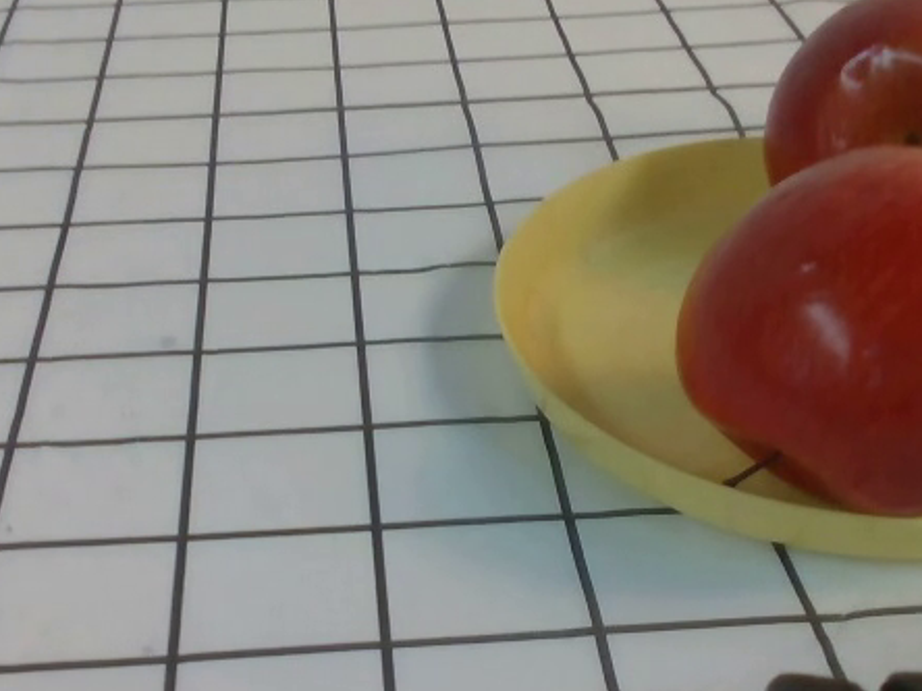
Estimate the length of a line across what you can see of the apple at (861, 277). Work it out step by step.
Real size ≈ 7.6 cm
Opposite edges: (861, 150), (861, 511)
Size in the image = 511 - 150 = 361 px
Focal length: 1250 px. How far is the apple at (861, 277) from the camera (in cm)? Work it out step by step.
Depth = focal length * real size / size in the image = 1250 * 7.6 / 361 = 26.3 cm
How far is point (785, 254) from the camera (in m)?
0.26
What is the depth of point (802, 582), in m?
0.28
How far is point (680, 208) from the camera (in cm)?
38.9
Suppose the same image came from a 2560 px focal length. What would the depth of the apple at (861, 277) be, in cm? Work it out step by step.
Depth = focal length * real size / size in the image = 2560 * 7.6 / 361 = 53.9 cm
